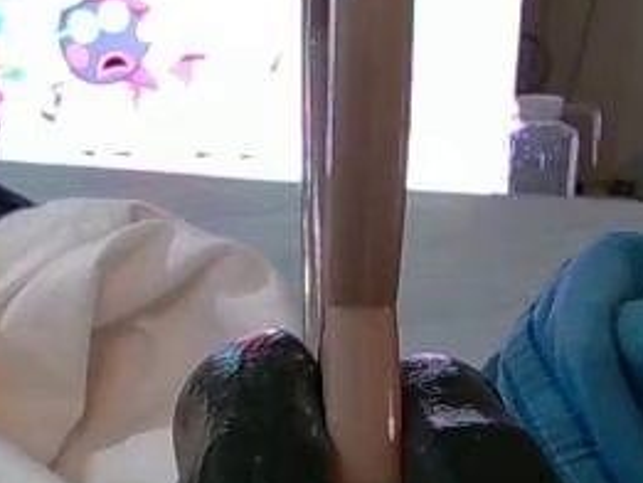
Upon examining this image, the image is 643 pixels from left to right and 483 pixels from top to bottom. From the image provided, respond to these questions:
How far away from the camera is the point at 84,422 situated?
7.51 inches

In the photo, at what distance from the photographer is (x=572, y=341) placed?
182mm

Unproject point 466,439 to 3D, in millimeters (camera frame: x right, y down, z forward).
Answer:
(11, 15, 75)

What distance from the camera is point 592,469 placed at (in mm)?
167

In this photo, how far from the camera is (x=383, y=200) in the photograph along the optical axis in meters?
0.09

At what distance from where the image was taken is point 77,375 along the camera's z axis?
0.19 meters

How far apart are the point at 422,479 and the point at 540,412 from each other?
111 millimetres

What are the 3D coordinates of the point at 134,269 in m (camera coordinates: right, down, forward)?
(-0.043, 0.007, 0.231)

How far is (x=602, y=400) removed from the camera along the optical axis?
0.561 feet

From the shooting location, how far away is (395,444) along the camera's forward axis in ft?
0.26

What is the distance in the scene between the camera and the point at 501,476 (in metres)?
0.07

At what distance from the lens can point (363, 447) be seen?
0.08 meters

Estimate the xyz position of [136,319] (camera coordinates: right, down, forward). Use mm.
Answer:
(-42, 18, 223)
